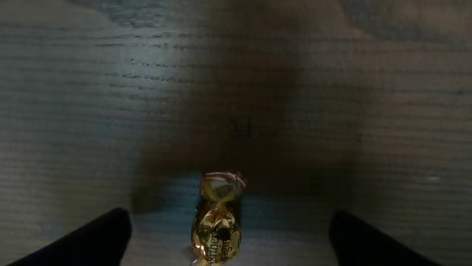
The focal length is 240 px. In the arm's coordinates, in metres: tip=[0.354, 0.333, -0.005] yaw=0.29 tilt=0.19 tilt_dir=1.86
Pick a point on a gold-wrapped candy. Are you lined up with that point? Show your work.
Gold-wrapped candy: at (219, 219)
Where the gripper would land: (235, 206)
Gap right in the picture ≈ -0.006 m
Gap up in the picture ≈ 0.000 m
Picture right, in the arm's axes = (cos(yaw), sin(yaw)) = (cos(0.29), sin(0.29)) = (0.958, 0.286)
Picture up, in the arm's axes = (-sin(yaw), cos(yaw)) = (-0.286, 0.958)
Move = gap right × picture right + gap up × picture up = -0.006 × (0.958, 0.286) + 0.000 × (-0.286, 0.958) = (-0.006, -0.002) m
Target = tip + move = (0.354, 0.333) + (-0.006, -0.002) = (0.348, 0.331) m
Length of the move = √((-0.006)² + (-0.002)²) = 0.006 m
Lined up (within 0.02 m)? 0.006 < 0.02, so yes
